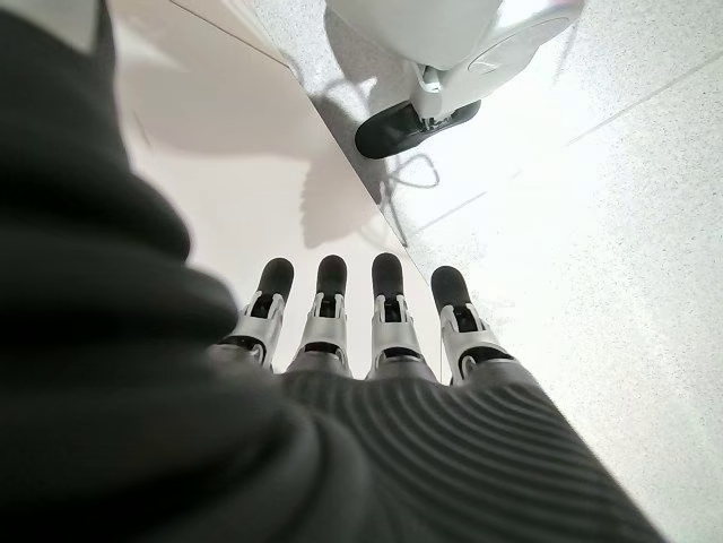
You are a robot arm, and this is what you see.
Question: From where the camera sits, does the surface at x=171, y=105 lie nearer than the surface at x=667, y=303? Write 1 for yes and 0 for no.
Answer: 1

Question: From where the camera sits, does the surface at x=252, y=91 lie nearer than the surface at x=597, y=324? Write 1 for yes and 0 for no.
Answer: 1

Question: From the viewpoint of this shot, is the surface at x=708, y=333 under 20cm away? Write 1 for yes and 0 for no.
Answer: 0

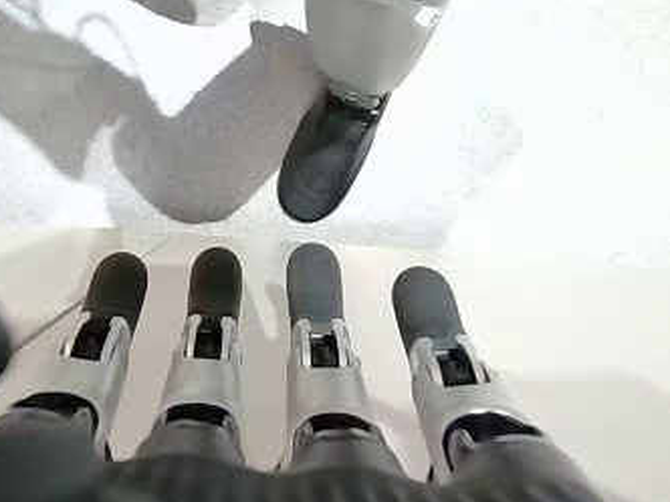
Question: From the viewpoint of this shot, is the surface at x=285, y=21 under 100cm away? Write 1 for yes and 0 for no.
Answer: 1

